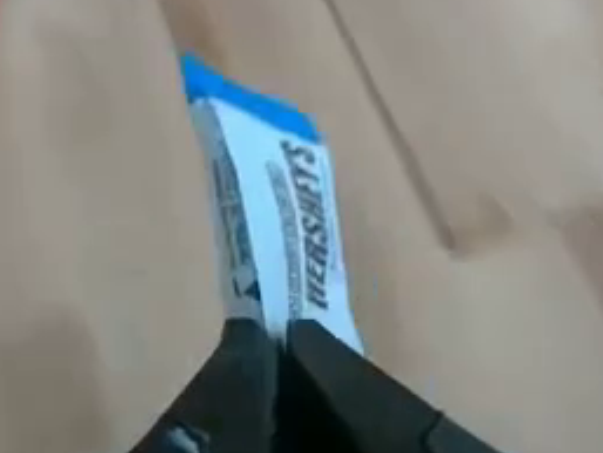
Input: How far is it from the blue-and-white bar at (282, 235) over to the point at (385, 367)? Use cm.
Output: ~6.5 cm
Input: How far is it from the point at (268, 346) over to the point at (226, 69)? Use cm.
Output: ~12.9 cm
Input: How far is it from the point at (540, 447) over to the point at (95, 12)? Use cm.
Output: ~16.7 cm
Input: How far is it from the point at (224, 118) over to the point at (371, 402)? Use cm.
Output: ~5.8 cm
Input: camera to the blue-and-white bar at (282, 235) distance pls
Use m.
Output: It's roughly 0.119 m from the lens.
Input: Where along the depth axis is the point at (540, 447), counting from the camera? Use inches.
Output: 6.4 in or so.
